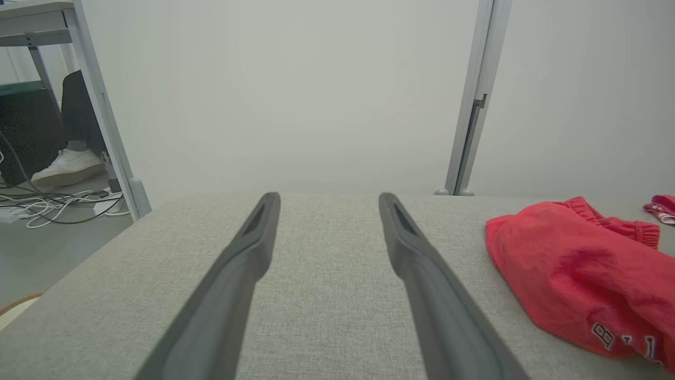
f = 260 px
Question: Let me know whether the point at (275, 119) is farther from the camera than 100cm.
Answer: nope

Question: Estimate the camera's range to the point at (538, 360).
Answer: Roughly 18.9cm.

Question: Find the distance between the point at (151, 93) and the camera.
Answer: Looks like 68.9cm.

